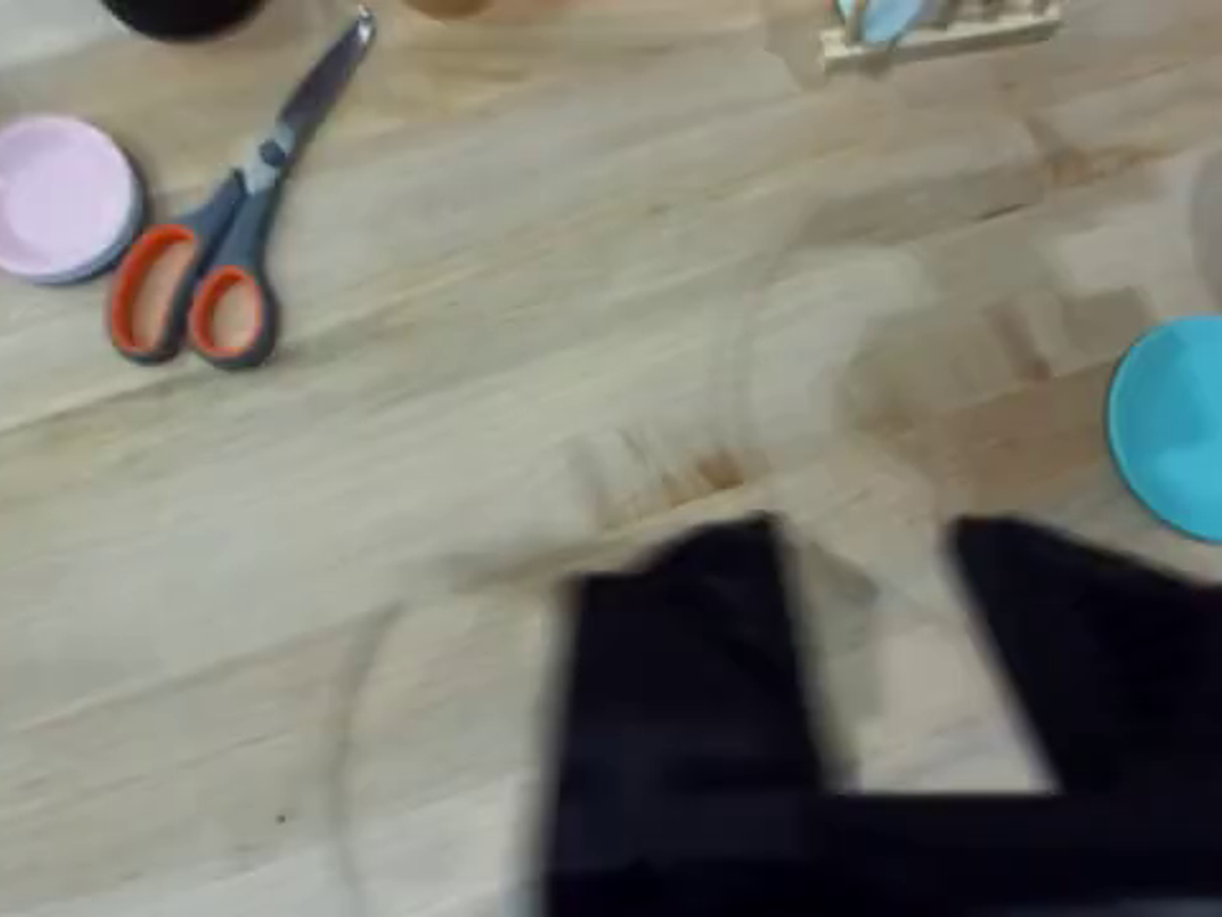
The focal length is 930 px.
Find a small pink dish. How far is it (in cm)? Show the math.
Location: (47, 197)
Edges: (3, 272), (99, 128)
Size in the image = √((99 − 3)² + (272 − 128)²) = 173 px
Actual size ≈ 8.2 cm
Depth = focal length × actual size / size in the image = 930 × 8.2 / 173 = 44.1 cm
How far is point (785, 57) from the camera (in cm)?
48.8
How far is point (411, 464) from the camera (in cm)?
44.4
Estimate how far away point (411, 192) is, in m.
0.47
